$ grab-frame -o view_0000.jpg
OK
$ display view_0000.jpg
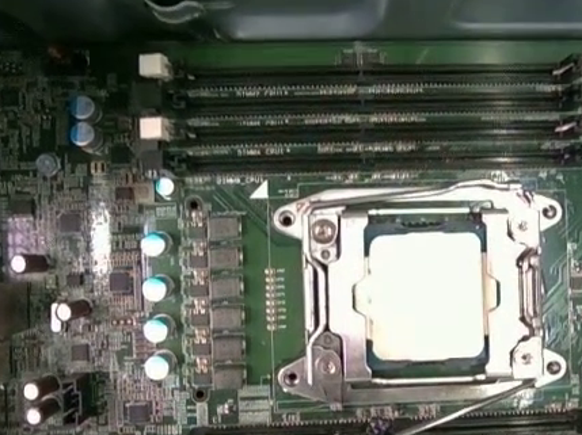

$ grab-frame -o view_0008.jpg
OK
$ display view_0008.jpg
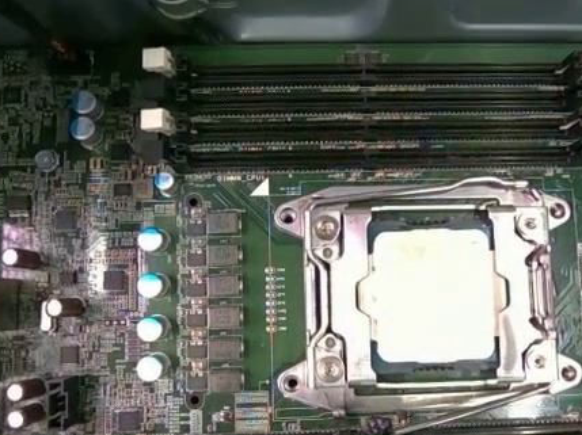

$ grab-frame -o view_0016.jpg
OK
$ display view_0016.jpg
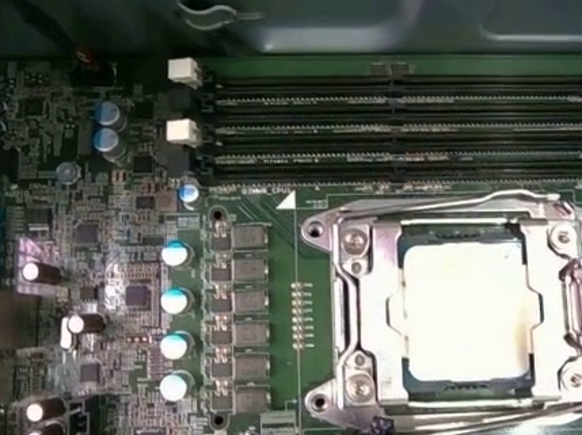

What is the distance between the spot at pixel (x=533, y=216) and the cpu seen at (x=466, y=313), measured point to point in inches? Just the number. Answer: 1.7
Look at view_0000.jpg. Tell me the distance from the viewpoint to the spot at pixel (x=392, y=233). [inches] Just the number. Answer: 7.2
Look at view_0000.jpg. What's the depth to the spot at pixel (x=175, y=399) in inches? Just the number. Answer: 7.4
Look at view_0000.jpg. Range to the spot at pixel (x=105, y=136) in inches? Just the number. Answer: 7.6
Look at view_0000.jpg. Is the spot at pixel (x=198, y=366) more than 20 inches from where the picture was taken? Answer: nope
